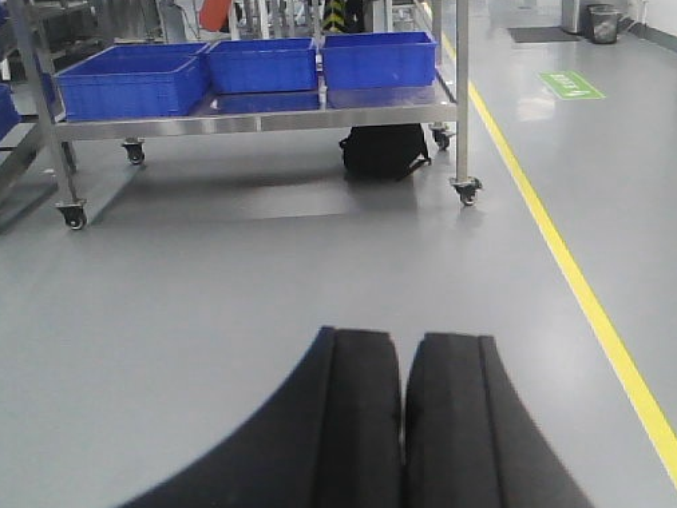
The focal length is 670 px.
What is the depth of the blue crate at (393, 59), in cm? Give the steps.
Physical size: about 43.5 cm
Edge pixels: (323, 62), (435, 58)
Apparent size = sqrt((435 - 323)^2 + (62 - 58)^2) = 112 px
Depth = focal length * physical size / apparent size = 670 * 43.5 / 112 = 260.2 cm
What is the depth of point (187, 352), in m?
1.688
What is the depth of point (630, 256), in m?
2.116
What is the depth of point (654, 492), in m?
1.263
